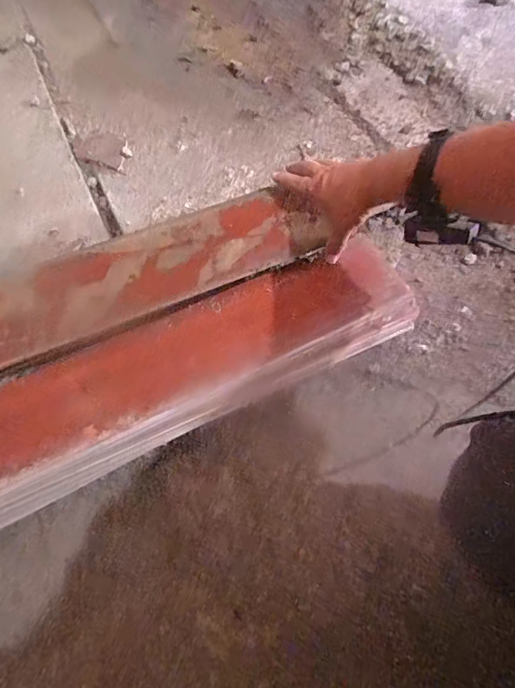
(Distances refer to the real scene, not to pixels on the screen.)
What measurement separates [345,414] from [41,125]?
30.19 inches

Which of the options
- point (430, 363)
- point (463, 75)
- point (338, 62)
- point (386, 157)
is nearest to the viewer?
point (386, 157)

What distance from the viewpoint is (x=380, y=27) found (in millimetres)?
832

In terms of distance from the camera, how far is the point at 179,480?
0.578m

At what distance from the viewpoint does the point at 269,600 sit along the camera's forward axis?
52.5 centimetres

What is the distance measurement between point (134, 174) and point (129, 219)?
0.103m

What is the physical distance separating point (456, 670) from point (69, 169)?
2.977 ft

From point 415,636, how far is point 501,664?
9.3 cm

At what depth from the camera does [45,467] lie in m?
0.456

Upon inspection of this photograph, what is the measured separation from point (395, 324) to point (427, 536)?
0.276 m

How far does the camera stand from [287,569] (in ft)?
1.763

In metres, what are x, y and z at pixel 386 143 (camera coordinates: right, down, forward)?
(0.237, -0.370, 0.747)

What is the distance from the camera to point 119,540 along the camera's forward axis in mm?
555

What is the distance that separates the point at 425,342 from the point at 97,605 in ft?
1.925

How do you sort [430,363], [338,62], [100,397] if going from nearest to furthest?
[100,397]
[430,363]
[338,62]

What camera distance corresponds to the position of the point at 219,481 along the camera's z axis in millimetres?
585

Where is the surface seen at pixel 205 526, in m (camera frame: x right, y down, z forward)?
(-0.069, 0.239, 0.556)

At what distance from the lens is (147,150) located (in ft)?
2.422

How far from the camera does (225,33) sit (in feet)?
2.901

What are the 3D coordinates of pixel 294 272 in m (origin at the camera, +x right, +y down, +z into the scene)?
(0.050, -0.099, 0.563)

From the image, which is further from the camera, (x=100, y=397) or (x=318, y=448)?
(x=318, y=448)

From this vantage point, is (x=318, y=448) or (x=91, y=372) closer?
(x=91, y=372)

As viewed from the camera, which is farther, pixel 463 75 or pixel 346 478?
pixel 463 75
